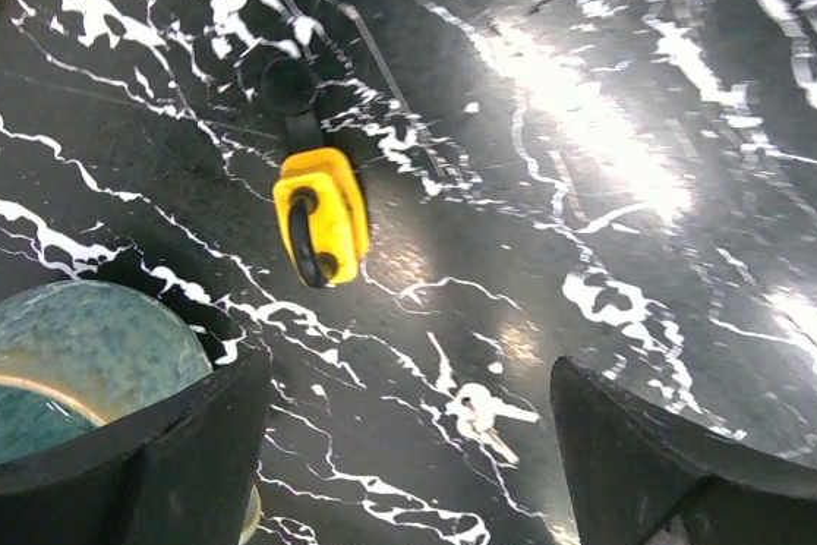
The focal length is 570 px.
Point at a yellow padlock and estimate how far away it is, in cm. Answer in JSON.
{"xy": [318, 194], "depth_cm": 21.0}
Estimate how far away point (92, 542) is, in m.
0.067
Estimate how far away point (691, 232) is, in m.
0.261
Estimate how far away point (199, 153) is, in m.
0.243
